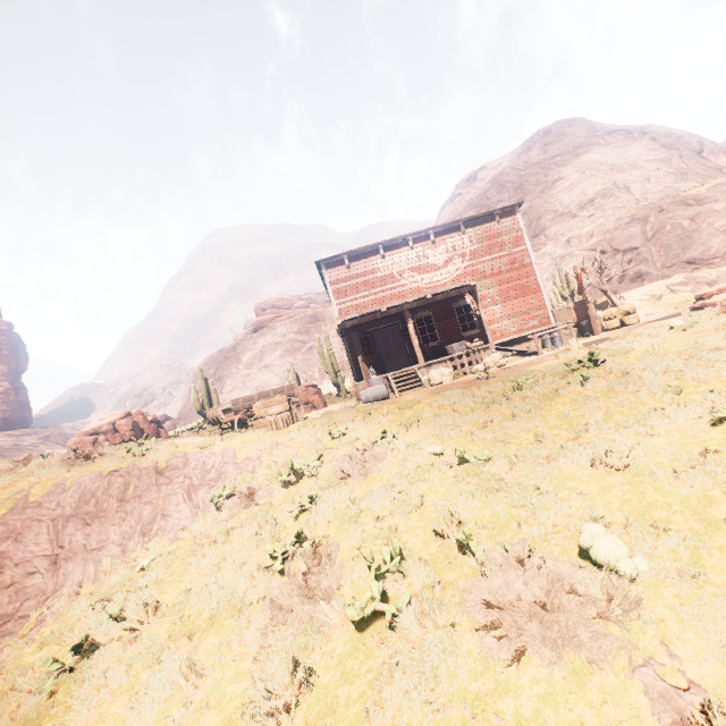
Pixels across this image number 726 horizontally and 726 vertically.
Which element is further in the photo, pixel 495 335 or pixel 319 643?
pixel 495 335

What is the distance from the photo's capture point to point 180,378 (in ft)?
229

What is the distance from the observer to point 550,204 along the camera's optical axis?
1686 inches

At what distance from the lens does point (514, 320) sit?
17.6m

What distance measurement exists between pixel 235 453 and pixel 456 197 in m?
63.9

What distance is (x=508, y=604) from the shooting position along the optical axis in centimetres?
377

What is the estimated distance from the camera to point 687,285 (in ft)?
67.7

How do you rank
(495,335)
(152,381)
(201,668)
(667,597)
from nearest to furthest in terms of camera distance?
(667,597)
(201,668)
(495,335)
(152,381)

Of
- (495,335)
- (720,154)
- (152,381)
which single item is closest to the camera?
(495,335)

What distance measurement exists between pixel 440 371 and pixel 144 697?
41.6 ft

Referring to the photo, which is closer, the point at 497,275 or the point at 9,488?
the point at 9,488

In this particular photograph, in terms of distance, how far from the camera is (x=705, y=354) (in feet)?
24.3

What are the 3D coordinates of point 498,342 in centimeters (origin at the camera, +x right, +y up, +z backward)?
(652, 101, -1745)

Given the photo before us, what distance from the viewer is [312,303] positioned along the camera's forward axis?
65062 millimetres

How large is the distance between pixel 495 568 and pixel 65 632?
791 centimetres

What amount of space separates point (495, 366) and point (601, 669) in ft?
39.4

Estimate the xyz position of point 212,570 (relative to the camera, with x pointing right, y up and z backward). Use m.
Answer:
(-2.87, -3.96, -6.94)

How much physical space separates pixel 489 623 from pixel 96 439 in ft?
60.7

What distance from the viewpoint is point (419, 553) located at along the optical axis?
17.0 ft

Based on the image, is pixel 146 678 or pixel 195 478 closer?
pixel 146 678

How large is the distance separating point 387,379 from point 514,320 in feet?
23.3

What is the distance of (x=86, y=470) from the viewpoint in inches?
424

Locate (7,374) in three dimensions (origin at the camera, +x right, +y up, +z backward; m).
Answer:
(-55.90, -1.87, -57.06)
